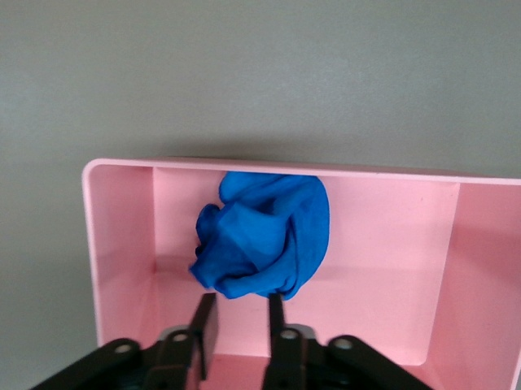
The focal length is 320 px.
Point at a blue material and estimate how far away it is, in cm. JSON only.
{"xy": [263, 247], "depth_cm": 28.5}
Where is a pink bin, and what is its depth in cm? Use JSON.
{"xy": [417, 278], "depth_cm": 33.1}
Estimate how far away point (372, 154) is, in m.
0.302
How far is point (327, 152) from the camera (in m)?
0.304
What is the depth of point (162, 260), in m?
0.337
